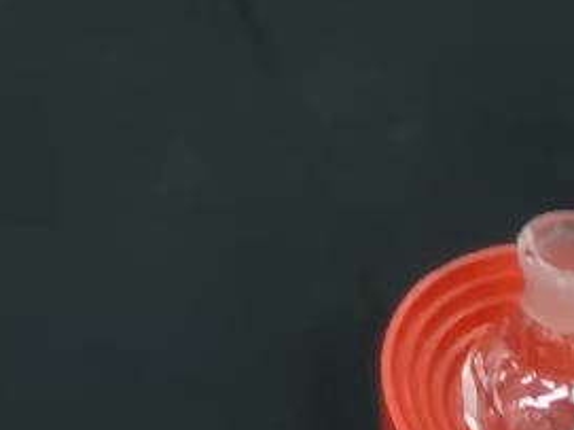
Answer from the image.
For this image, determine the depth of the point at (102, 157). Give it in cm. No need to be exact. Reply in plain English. Approximately 50 cm.
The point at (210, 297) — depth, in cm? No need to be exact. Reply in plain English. I'd say 46 cm.
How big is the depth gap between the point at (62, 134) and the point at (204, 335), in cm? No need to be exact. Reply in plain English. Something like 7 cm.
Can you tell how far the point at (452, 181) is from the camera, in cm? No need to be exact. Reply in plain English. About 49 cm.
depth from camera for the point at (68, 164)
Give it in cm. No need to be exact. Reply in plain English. 50 cm, roughly.
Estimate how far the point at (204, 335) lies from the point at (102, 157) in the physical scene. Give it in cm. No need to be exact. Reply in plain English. Best guess: 10 cm.
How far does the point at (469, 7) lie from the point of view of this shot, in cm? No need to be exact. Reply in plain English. Estimated at 56 cm.
